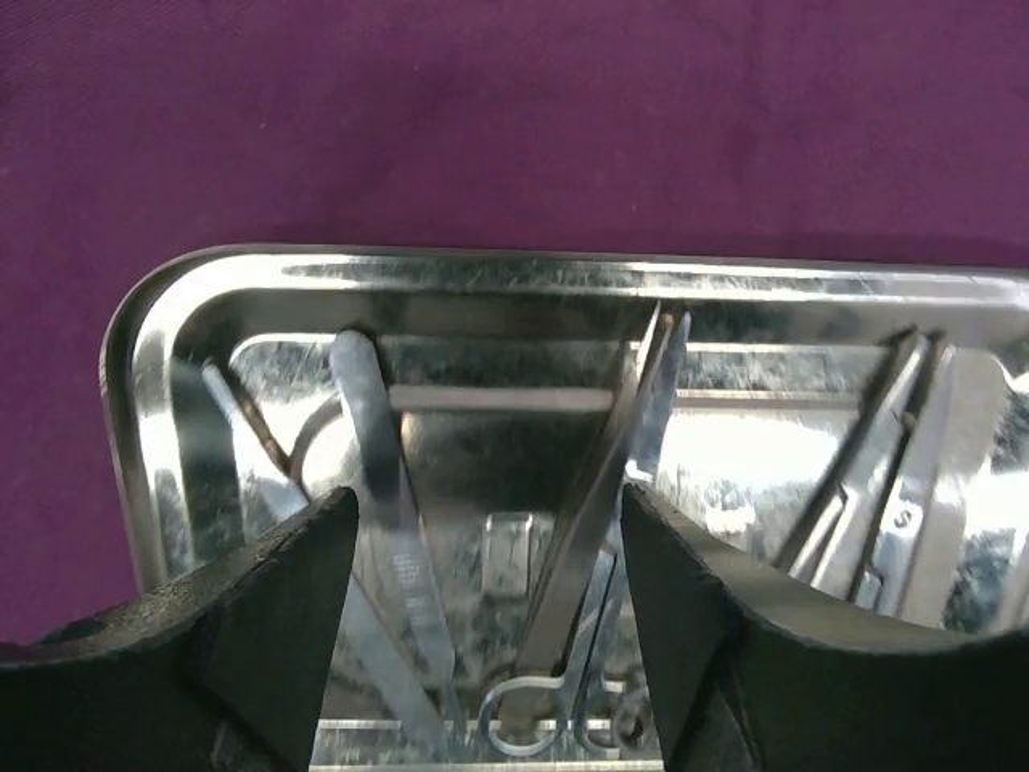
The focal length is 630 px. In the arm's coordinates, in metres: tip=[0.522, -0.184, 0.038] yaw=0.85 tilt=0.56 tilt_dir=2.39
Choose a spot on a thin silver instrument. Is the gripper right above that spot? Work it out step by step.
Thin silver instrument: at (356, 369)
Going straight down, the gripper lands at: (491, 470)
Gap right in the picture: about -0.032 m
Gap up in the picture: about 0.028 m
Picture right, in the arm's axes = (cos(yaw), sin(yaw)) = (cos(0.85), sin(0.85)) = (0.660, 0.751)
Picture up, in the arm's axes = (-sin(yaw), cos(yaw)) = (-0.751, 0.660)
Move = gap right * picture right + gap up * picture up = -0.032 * (0.660, 0.751) + 0.028 * (-0.751, 0.660) = (-0.042, -0.006) m
New position = tip + move = (0.522, -0.184) + (-0.042, -0.006) = (0.480, -0.190) m
Length of the move = sqrt((-0.042)^2 + (-0.006)^2) = 0.042 m
Lined up (within 0.02 m)? 0.042 >= 0.02, so no
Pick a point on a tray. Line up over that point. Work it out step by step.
Tray: at (499, 341)
Going straight down, the gripper lands at: (491, 470)
Gap right in the picture: about 0.002 m
Gap up in the picture: about 0.034 m
Picture right, in the arm's axes = (cos(yaw), sin(yaw)) = (cos(0.85), sin(0.85)) = (0.660, 0.751)
Picture up, in the arm's axes = (-sin(yaw), cos(yaw)) = (-0.751, 0.660)
Move = gap right * picture right + gap up * picture up = 0.002 * (0.660, 0.751) + 0.034 * (-0.751, 0.660) = (-0.024, 0.024) m
New position = tip + move = (0.522, -0.184) + (-0.024, 0.024) = (0.498, -0.160) m
Length of the move = sqrt((-0.024)^2 + 0.024^2) = 0.034 m
Lined up already (within 0.02 m)? 0.034 >= 0.02, so no
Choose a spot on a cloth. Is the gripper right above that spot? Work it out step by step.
Cloth: at (716, 127)
Going straight down, the gripper lands at: (491, 470)
Gap right in the picture: about 0.051 m
Gap up in the picture: about 0.083 m
Picture right, in the arm's axes = (cos(yaw), sin(yaw)) = (cos(0.85), sin(0.85)) = (0.660, 0.751)
Picture up, in the arm's axes = (-sin(yaw), cos(yaw)) = (-0.751, 0.660)
Move = gap right * picture right + gap up * picture up = 0.051 * (0.660, 0.751) + 0.083 * (-0.751, 0.660) = (-0.029, 0.093) m
New position = tip + move = (0.522, -0.184) + (-0.029, 0.093) = (0.493, -0.091) m
Length of the move = sqrt((-0.029)^2 + 0.093^2) = 0.097 m
Lined up (within 0.02 m)? 0.097 >= 0.02, so no
